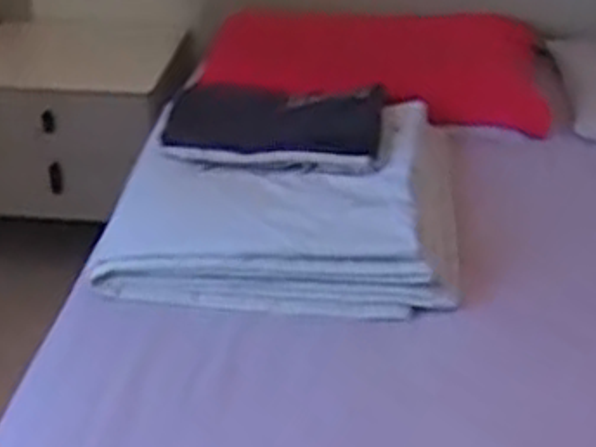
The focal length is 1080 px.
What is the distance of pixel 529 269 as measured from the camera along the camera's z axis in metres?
1.82

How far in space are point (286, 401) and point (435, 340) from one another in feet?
0.84

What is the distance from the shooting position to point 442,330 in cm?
156.9

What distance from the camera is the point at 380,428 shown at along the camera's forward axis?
1419mm

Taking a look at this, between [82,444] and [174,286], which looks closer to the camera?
[82,444]

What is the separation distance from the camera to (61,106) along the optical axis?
2.56 m

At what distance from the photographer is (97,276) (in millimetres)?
1623

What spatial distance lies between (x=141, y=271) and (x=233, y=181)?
26.1cm

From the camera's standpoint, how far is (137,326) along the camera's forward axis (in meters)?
1.53

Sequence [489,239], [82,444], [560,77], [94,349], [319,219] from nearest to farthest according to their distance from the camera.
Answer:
[82,444] → [94,349] → [319,219] → [489,239] → [560,77]

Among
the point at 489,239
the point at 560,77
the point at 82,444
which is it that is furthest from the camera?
the point at 560,77

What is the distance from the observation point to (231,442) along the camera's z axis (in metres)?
1.30

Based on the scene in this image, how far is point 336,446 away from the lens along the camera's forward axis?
1.38m

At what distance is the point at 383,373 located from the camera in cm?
149.0

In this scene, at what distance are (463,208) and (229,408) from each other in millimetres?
682

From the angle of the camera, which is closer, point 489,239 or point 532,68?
point 489,239

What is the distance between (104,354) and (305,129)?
2.297 ft

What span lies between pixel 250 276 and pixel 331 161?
37.4 centimetres

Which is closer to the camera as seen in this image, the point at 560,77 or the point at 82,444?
the point at 82,444

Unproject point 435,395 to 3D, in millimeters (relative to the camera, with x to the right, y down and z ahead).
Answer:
(188, 236, 1479)

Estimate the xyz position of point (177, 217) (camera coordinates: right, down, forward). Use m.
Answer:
(-0.185, -0.009, 1.651)

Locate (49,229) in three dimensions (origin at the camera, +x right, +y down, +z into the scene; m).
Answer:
(-0.672, 0.016, 2.909)

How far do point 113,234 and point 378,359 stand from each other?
1.561 feet
